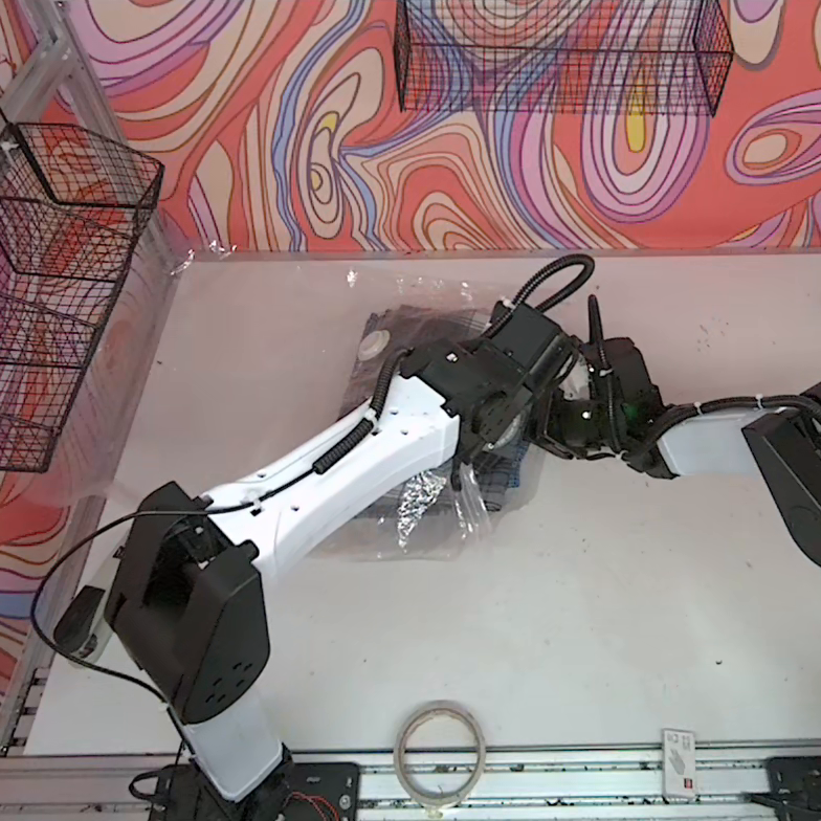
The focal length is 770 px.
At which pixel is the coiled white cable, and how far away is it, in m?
(433, 800), 0.740 m
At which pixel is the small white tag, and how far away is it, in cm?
(677, 748), 76.9 cm
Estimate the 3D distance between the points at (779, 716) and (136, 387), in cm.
93.2
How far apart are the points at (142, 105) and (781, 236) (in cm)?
98.1
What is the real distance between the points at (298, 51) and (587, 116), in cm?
40.2
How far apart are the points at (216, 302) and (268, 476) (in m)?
0.775
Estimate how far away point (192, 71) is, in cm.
102.0
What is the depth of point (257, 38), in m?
0.989
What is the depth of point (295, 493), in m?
0.485
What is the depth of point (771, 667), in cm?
83.4
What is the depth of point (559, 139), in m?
1.112
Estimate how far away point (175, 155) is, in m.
1.114
